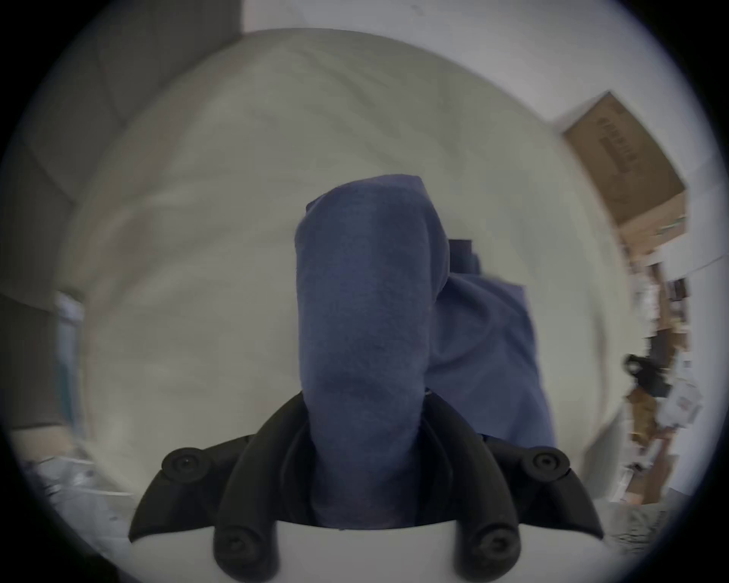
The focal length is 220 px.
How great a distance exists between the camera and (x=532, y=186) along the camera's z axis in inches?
9.61

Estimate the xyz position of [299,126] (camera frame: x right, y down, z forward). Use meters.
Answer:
(-0.069, -0.174, 0.177)

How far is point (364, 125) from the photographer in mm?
194

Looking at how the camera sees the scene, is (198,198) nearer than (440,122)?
Yes

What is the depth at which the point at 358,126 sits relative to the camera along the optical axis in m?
0.19

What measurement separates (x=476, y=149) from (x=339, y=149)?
0.635 feet

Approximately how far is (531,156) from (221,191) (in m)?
0.50

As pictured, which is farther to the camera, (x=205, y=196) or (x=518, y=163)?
(x=518, y=163)

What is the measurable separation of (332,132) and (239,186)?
109 millimetres

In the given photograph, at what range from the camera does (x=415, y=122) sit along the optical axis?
215 mm

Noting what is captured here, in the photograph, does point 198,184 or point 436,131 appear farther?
point 436,131

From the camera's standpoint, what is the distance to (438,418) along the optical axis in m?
0.07

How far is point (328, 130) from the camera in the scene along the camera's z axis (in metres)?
0.18

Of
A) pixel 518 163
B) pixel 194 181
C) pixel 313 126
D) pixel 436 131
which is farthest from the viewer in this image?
pixel 518 163

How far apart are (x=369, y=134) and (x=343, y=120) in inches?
1.40

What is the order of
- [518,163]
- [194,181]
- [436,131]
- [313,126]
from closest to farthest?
[194,181], [313,126], [436,131], [518,163]

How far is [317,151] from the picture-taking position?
17.6 cm

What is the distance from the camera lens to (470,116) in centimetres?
26.1

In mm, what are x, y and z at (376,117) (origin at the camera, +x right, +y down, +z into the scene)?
(14, -208, 202)

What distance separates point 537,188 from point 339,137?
0.31 m

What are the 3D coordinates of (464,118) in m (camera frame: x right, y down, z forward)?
(0.161, -0.282, 0.250)

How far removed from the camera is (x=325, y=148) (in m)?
0.18

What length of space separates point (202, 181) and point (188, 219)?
0.04 meters
